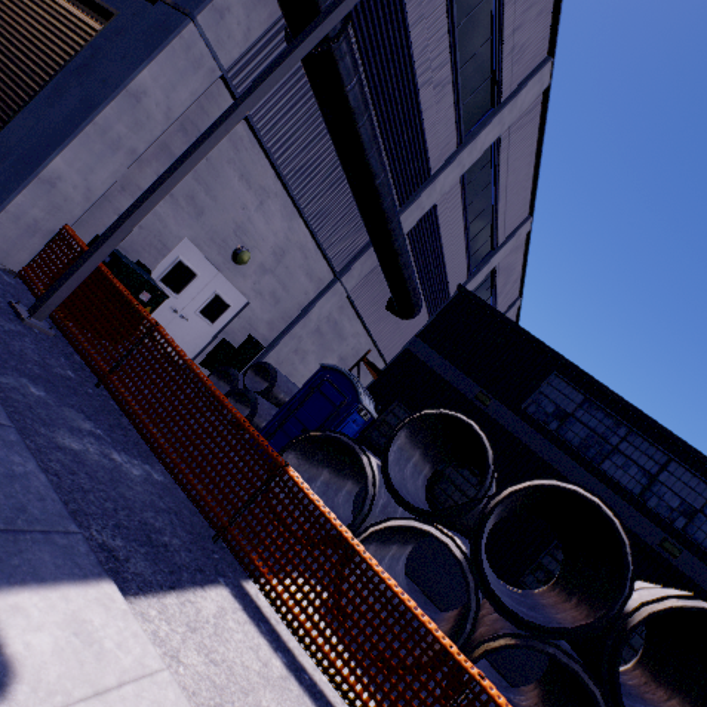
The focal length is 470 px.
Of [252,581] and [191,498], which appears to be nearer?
[252,581]

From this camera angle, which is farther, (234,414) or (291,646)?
(234,414)

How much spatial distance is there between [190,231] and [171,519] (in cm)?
718

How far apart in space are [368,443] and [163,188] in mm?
9569

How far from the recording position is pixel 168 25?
8216mm

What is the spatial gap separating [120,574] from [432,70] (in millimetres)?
13498

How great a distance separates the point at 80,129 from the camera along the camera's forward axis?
25.9 ft

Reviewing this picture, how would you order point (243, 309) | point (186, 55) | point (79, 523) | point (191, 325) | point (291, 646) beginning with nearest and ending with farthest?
point (79, 523) → point (291, 646) → point (186, 55) → point (191, 325) → point (243, 309)

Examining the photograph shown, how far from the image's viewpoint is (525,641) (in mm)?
5716

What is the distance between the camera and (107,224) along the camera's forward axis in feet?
30.3

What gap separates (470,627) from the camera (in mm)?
5966

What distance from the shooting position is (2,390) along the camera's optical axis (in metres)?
4.81

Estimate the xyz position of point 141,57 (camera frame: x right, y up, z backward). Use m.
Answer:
(-3.37, 4.66, -8.11)

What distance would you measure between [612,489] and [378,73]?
12.0 meters

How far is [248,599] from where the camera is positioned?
195 inches

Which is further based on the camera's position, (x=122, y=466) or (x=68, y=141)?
(x=68, y=141)

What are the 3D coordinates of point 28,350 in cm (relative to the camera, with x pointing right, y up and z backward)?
(-416, 0, -616)

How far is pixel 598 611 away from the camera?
5.75m

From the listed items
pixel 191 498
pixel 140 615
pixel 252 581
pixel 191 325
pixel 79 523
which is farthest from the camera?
pixel 191 325

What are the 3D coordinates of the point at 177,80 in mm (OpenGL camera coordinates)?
(-2954, 4512, -8489)

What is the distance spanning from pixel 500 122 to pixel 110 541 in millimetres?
16856

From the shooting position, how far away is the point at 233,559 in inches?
217

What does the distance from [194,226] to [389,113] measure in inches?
233
